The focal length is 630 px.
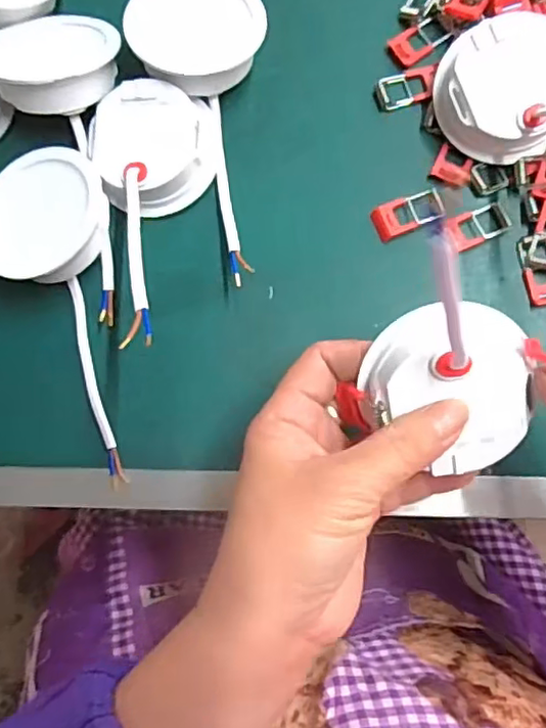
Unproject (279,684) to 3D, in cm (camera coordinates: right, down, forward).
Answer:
(0.2, 11.7, 22.9)

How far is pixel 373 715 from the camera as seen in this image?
0.935 ft

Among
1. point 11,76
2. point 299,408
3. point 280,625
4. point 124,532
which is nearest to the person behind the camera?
point 280,625

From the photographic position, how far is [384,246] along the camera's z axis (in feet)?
1.08

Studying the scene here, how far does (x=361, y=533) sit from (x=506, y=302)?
0.516 ft

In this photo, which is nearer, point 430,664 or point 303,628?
point 303,628

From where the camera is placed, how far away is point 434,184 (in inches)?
12.98

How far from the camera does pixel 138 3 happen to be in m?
0.33

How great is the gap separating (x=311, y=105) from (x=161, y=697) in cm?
29.6

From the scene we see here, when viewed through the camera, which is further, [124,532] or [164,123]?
[124,532]

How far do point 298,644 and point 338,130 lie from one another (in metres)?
0.26

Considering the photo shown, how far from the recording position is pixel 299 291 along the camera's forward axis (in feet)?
1.09

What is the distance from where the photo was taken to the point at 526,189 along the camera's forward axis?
1.064 ft

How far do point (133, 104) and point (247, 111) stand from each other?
6.3 cm

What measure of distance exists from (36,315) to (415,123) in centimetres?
23.0

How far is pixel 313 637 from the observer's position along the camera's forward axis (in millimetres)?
230

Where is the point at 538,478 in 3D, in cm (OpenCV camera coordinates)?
(12.8, 5.5, 30.2)

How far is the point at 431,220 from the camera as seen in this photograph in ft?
1.07

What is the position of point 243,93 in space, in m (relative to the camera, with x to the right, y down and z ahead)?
(-0.016, -0.151, 0.349)

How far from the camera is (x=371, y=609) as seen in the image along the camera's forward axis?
34.9 centimetres

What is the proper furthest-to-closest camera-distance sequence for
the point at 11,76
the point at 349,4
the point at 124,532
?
the point at 124,532
the point at 349,4
the point at 11,76

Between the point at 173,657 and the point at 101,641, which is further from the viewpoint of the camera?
the point at 101,641

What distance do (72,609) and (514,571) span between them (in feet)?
0.97
